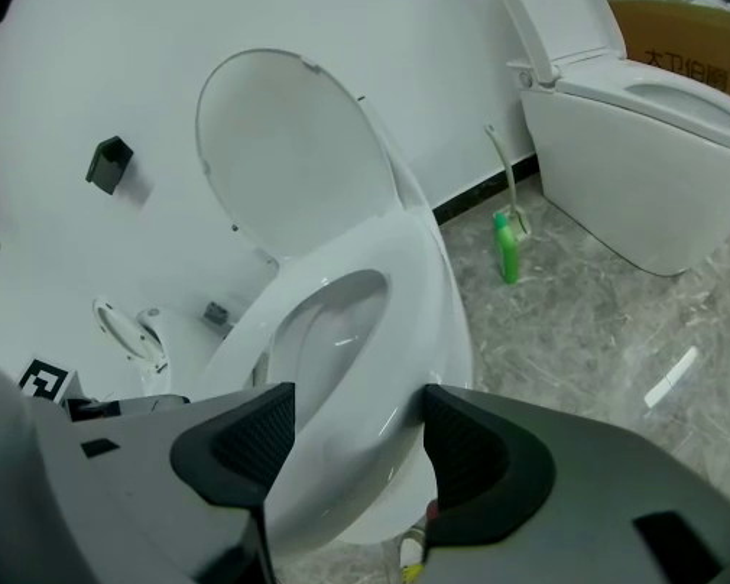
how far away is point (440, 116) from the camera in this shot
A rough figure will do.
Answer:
That's 22 inches.
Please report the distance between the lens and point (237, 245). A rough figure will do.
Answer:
Around 32 inches.
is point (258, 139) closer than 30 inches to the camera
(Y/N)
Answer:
Y
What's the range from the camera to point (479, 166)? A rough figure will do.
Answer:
The depth is 28 inches.
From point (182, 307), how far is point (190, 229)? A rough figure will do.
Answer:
My estimate is 22 inches.
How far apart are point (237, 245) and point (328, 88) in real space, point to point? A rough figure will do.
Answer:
Somewhere around 29 inches.
